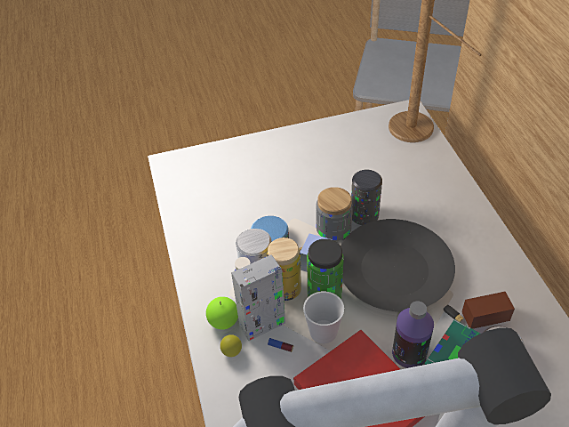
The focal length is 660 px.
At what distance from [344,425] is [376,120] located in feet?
3.707

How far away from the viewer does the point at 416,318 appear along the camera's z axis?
1179mm

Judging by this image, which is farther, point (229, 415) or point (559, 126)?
point (559, 126)

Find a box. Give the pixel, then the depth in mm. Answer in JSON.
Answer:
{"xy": [260, 297], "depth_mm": 1242}

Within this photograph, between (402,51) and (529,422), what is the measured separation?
1.908 m

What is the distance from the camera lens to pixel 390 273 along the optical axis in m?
1.420

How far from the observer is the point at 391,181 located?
1612 mm

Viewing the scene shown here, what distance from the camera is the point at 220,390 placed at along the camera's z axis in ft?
4.122

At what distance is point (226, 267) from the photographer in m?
1.453

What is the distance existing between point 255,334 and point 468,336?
0.408 metres

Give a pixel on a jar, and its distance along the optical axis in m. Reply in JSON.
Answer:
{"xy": [324, 267], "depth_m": 1.260}

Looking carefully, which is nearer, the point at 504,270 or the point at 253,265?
the point at 253,265

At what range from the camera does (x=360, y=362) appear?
125.3cm

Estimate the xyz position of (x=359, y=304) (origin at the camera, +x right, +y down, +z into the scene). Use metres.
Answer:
(0.156, 0.189, 1.374)

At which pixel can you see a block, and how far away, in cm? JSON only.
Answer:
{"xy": [487, 310], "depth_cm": 130.3}

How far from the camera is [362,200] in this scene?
1455 mm

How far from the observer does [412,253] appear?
4.773 feet

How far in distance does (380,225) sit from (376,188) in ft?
0.335

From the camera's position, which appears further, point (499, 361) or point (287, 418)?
point (287, 418)

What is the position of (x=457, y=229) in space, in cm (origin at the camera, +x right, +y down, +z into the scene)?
(39.2, 3.5, 150.2)
